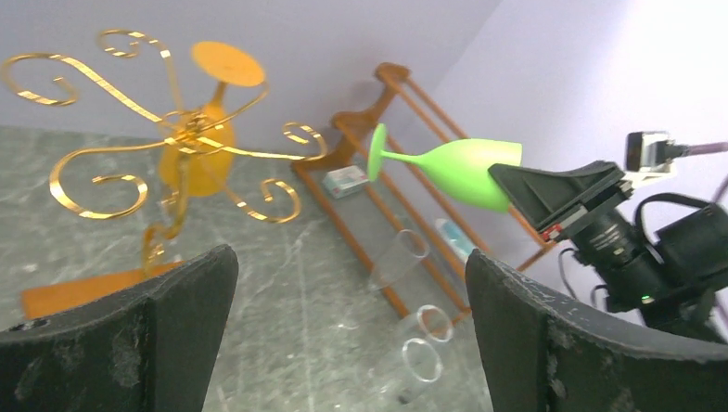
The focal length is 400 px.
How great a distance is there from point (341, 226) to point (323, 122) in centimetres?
26.9

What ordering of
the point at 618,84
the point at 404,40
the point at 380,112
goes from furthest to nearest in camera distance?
the point at 380,112 > the point at 404,40 > the point at 618,84

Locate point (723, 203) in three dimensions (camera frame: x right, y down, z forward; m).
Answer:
(0.596, -0.004, 0.652)

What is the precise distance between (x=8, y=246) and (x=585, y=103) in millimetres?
983

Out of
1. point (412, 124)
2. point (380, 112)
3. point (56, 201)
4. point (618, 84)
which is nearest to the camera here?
point (56, 201)

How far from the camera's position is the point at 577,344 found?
0.231 ft

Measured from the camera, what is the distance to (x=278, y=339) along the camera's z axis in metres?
0.62

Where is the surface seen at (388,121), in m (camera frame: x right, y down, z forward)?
(0.061, -0.213, 1.004)

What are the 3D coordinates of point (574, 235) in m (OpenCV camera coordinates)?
(0.216, 0.030, 0.407)

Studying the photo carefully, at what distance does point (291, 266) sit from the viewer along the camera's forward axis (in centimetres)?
73.4

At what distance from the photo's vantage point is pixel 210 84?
2.431 feet

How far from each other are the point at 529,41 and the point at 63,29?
86.1 cm

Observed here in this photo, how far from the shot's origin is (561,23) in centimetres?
82.9

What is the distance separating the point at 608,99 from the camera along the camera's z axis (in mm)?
770

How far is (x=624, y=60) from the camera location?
75.0cm

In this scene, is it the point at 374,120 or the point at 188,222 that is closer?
the point at 188,222

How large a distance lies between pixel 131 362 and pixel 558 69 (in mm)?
938

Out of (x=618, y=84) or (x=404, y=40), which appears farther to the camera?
(x=404, y=40)

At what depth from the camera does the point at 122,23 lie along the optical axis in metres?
0.59

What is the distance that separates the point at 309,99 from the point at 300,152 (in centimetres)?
15.7

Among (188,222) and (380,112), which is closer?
(188,222)

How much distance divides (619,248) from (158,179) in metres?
0.70

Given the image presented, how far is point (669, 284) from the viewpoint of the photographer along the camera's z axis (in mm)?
386
